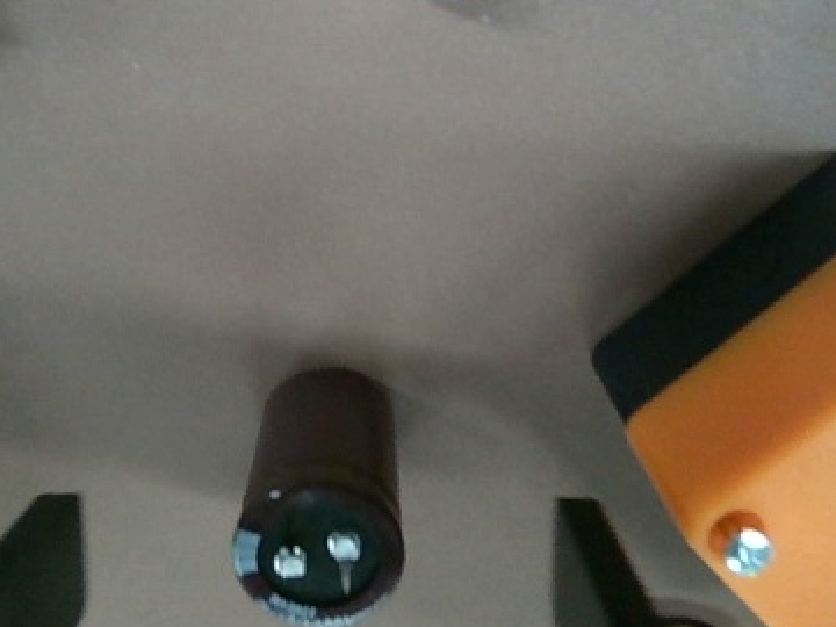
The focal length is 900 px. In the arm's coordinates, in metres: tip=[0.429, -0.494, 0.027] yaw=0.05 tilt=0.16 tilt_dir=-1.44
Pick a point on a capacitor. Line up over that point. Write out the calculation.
Capacitor: pixel (316, 542)
Spot straight below the gripper: (317, 556)
Gap right in the picture: about 0.000 m
Gap up in the picture: about 0.010 m
Picture right, in the arm's axes = (cos(yaw), sin(yaw)) = (cos(0.05), sin(0.05)) = (0.999, 0.050)
Picture up, in the arm's axes = (-sin(yaw), cos(yaw)) = (-0.050, 0.999)
Move = gap right * picture right + gap up * picture up = 0.000 * (0.999, 0.050) + 0.010 * (-0.050, 0.999) = (-0.001, 0.010) m
Goal = tip + move = (0.429, -0.494) + (-0.001, 0.010) = (0.428, -0.484) m
Length of the move = sqrt((-0.001)^2 + 0.010^2) = 0.010 m
Lined up before moving (within 0.02 m)? 0.010 < 0.02, so yes
